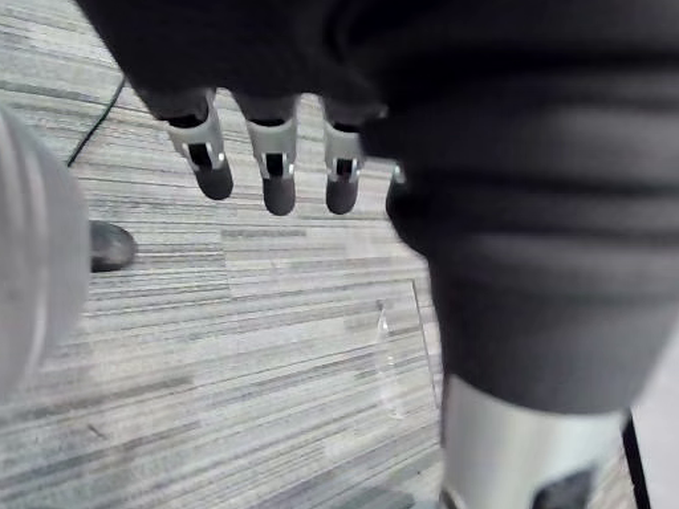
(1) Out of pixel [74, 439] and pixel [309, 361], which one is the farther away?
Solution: pixel [309, 361]
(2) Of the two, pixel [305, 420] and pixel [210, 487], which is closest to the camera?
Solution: pixel [210, 487]
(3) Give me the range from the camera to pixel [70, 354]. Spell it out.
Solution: forty-nine centimetres
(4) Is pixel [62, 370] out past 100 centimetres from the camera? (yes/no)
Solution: no
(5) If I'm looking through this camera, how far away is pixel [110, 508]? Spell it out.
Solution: forty-eight centimetres
